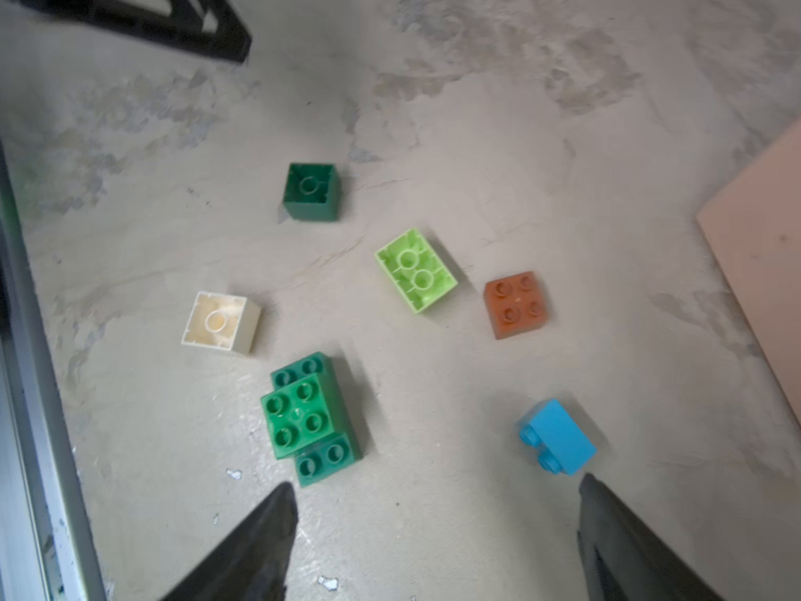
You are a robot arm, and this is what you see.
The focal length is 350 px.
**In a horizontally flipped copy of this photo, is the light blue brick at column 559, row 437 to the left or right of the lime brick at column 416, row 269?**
left

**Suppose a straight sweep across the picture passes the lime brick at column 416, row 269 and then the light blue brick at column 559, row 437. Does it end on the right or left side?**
right

